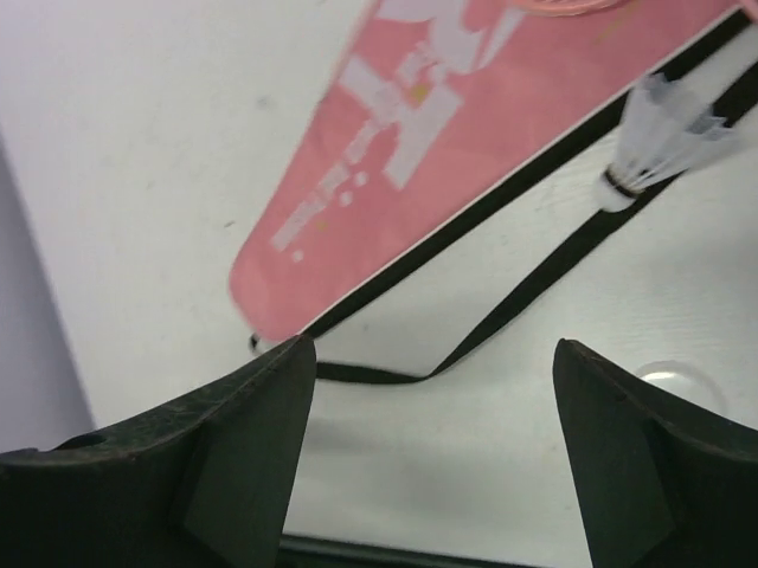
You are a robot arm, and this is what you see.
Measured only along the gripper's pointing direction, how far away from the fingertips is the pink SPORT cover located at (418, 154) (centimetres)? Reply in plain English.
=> To be level with the pink SPORT cover located at (418, 154), the gripper must still advance 23.7 centimetres.
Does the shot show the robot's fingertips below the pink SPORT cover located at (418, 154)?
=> Yes.
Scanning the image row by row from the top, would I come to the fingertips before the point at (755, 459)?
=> Yes.
